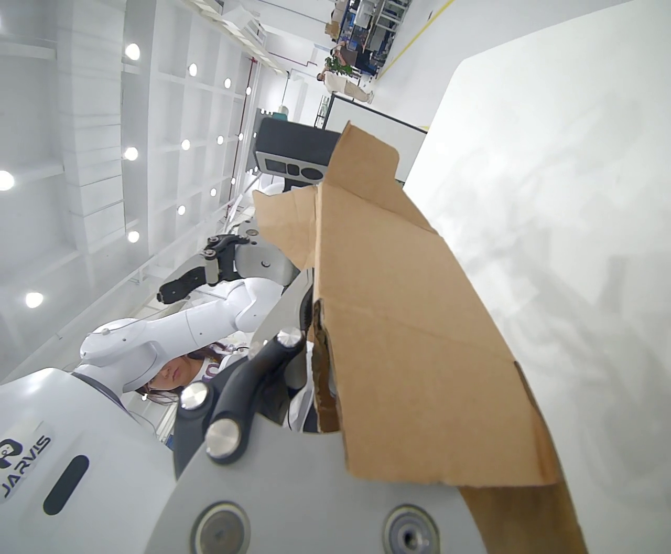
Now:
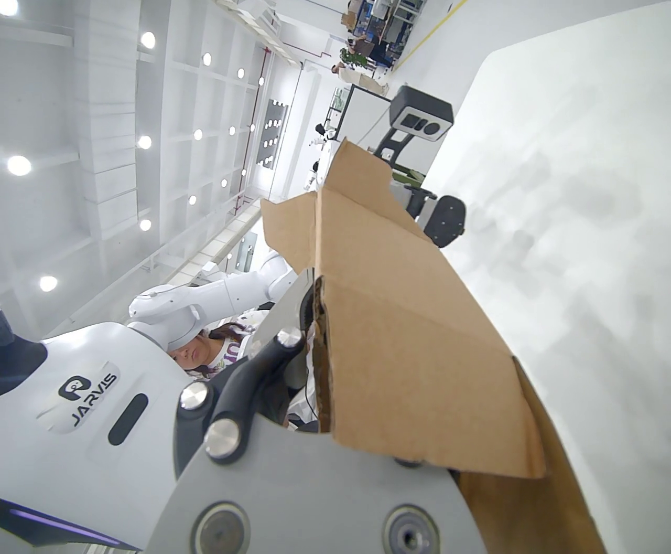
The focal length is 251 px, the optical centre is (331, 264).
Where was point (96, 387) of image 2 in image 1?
[28, 452]
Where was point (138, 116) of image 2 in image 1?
[124, 128]
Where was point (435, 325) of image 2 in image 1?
moved
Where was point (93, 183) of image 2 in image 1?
[78, 196]
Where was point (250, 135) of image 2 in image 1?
[238, 143]
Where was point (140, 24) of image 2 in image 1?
[124, 36]
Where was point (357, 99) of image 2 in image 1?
[337, 108]
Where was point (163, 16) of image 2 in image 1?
[147, 27]
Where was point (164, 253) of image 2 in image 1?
[154, 265]
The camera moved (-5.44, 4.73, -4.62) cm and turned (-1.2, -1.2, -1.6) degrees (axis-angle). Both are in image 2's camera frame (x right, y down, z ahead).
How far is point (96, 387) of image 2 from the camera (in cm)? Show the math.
In image 1: (28, 452)
Lens distortion: too large to triangulate
Depth by eye: about 30.2 cm
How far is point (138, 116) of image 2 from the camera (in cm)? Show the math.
In image 1: (124, 128)
Lens distortion: too large to triangulate
Depth by eye: about 402.5 cm
